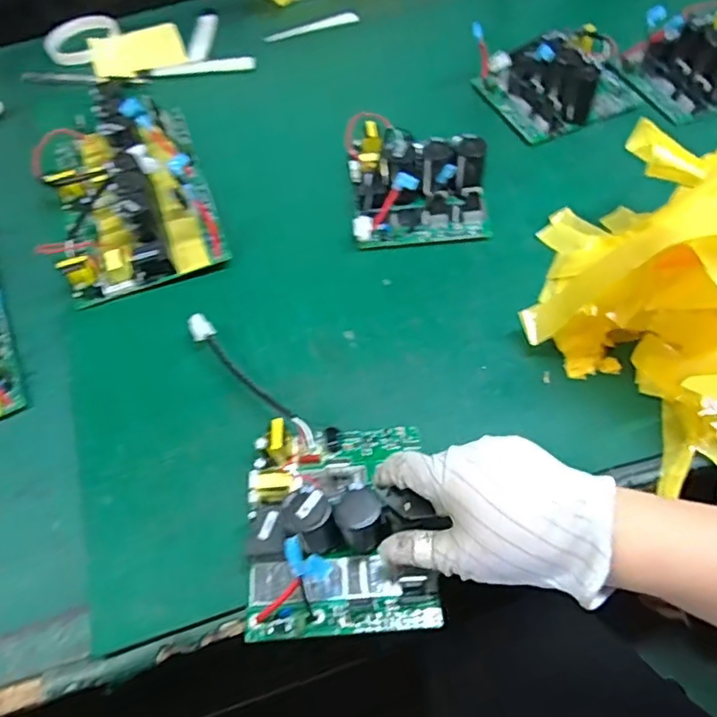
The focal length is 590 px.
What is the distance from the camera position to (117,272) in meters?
0.515

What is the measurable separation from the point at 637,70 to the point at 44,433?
0.708m

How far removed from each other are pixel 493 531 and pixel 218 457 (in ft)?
0.721

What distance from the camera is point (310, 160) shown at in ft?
2.007

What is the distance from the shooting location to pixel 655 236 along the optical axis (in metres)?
0.362

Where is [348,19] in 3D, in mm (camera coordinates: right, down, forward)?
(-13, -428, 746)

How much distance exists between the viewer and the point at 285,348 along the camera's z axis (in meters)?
0.488

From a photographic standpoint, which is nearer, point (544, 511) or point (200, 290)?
point (544, 511)

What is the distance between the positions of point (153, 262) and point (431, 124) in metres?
0.336

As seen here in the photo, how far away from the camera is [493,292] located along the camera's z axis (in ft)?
1.675

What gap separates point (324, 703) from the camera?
0.982 meters

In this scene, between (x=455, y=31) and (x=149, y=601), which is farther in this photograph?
(x=455, y=31)

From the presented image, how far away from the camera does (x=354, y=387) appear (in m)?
0.466

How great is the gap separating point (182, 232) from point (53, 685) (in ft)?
1.249

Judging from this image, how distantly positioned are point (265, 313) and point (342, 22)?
453 millimetres

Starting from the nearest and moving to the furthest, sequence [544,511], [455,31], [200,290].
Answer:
[544,511] < [200,290] < [455,31]

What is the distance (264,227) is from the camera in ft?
1.858

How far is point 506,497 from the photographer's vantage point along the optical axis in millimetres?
315

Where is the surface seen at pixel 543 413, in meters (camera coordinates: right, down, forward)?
(0.140, 0.041, 0.447)

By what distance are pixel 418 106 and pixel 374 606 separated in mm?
528

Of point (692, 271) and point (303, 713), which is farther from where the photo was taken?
point (303, 713)

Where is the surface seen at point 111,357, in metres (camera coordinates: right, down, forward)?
(-0.203, -0.001, 0.488)

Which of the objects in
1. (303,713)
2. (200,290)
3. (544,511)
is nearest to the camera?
(544,511)
